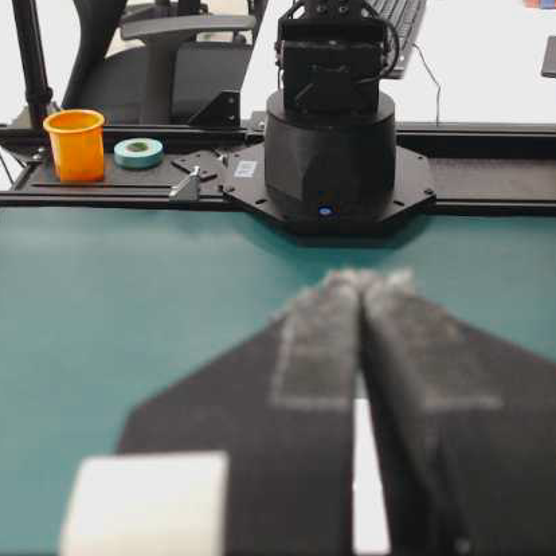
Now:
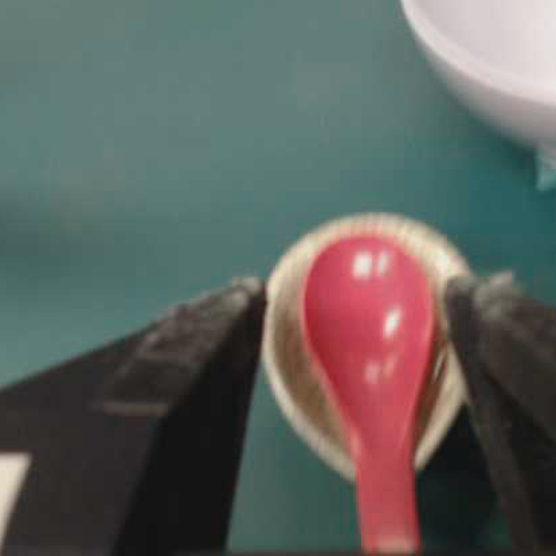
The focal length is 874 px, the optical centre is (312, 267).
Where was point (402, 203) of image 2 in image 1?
out of view
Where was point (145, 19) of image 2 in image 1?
[25, 453]
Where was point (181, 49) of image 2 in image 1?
[49, 488]
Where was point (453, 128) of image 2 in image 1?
out of view
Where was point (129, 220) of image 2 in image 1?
out of view
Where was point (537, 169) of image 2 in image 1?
out of view
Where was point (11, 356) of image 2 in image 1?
out of view
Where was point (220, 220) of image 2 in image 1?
out of view
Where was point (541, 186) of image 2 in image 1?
out of view
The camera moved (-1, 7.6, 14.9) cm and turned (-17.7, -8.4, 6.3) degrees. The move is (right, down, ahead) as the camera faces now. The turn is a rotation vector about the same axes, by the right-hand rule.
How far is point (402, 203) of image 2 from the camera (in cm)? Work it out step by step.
Same point in image 1: out of view, so can't triangulate
Depth ≈ 30.6 cm
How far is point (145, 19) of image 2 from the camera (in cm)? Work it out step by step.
Same point in image 1: (25, 453)
Lens distortion: small
With the camera's turn undone = (25, 453) rotated by (17.7, 8.4, -6.3) degrees = (173, 200)
Parallax in y = 200 - 19 = 181 px
Pixels from centre = 200 - 267 = -67 px
Depth = (focal length · move down - pixels from centre · move ahead) / parallax = (874 · 7.6 - (-67) · 14.9) / 181 = (6642.4 - (-998.3)) / 181 = 7640.7 / 181 = 42.2 cm
